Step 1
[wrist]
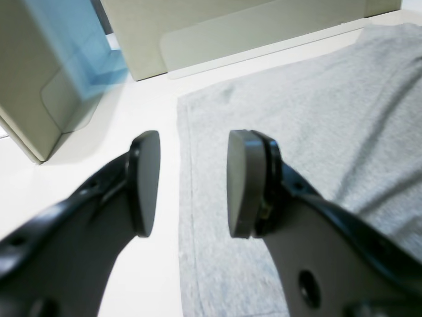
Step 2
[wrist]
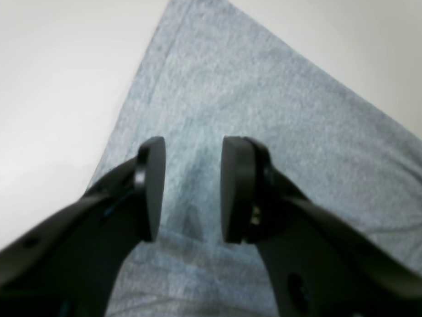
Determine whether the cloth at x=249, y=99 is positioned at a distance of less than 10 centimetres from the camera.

no

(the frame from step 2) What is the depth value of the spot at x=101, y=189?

Its depth is about 8.4 centimetres.

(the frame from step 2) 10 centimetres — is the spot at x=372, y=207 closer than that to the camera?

no

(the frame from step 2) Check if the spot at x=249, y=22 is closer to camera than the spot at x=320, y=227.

no

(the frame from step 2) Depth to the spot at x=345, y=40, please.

It's roughly 30.0 centimetres from the lens.

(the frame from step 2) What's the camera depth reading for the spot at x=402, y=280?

Roughly 5.0 centimetres.

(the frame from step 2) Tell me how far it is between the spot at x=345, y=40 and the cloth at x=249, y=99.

Around 15.5 centimetres, point to point.

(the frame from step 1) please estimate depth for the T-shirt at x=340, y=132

It's about 31.9 centimetres away.

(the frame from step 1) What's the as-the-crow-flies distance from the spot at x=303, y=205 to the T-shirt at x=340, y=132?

I'd say 28.3 centimetres.

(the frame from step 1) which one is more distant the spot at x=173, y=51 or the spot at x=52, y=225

Farther: the spot at x=173, y=51

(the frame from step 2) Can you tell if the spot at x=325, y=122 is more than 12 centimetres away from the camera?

yes

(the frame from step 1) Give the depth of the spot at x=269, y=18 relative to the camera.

Its depth is about 51.1 centimetres.

